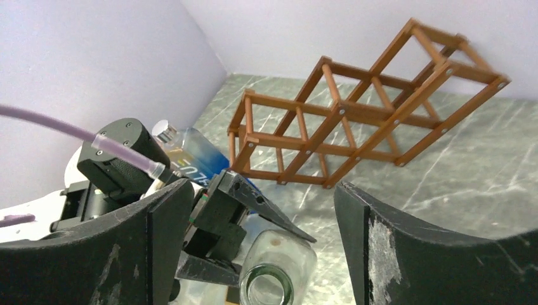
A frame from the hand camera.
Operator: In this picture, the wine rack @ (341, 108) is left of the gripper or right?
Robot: right
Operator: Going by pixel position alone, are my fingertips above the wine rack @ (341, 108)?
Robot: no
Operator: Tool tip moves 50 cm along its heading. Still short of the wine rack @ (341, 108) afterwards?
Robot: no
